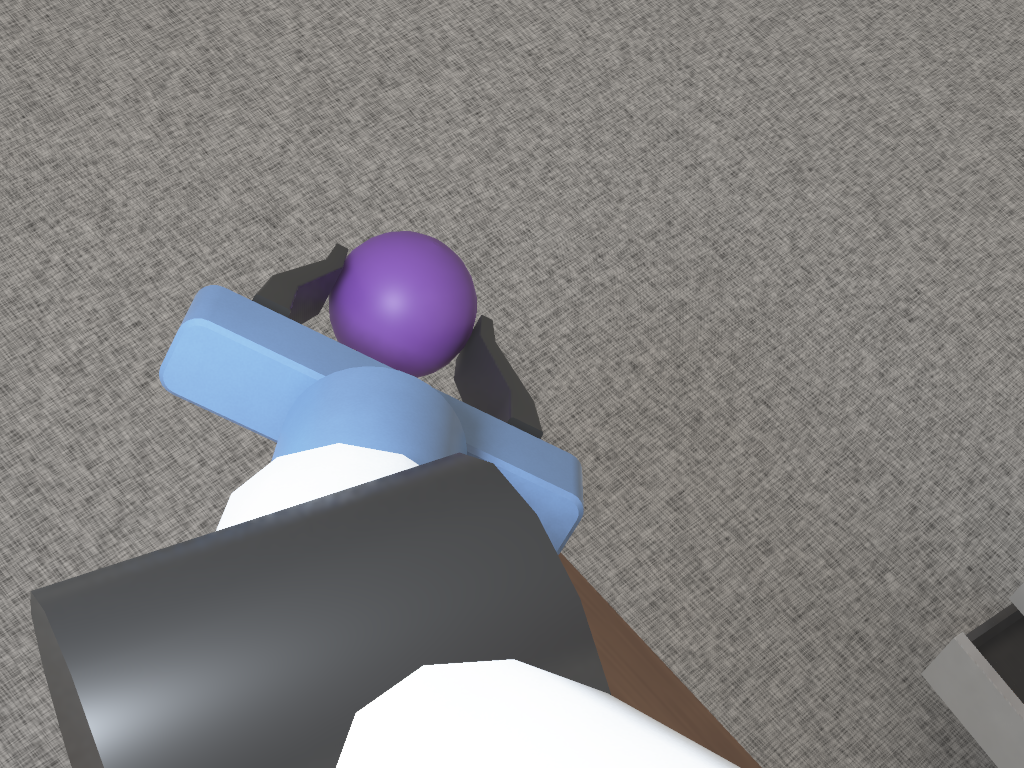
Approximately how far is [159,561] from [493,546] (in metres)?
0.08

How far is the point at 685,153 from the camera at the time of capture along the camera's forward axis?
2.10 m

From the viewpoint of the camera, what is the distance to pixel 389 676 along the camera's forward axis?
0.37 meters

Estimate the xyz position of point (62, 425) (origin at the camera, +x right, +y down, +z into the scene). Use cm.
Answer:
(-46.5, 4.3, 174.3)

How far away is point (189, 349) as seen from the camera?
0.53 meters

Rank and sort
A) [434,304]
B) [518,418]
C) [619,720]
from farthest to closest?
[434,304] → [518,418] → [619,720]

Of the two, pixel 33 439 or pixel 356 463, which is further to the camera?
pixel 33 439

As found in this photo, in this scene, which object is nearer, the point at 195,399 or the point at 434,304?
the point at 195,399

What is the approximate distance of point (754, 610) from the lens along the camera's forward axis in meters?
1.76

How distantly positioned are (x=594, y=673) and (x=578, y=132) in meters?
1.74

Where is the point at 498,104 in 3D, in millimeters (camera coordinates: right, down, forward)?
(-17, -346, 2088)

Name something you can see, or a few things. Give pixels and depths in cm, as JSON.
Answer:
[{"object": "ball", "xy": [404, 302], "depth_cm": 61.8}]

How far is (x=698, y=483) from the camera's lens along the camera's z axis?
183.2 cm

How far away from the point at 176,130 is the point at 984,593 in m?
1.06

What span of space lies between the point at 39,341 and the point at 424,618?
1502 mm

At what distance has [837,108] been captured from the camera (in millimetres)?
2182

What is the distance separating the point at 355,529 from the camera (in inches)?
15.40

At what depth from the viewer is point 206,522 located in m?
1.71
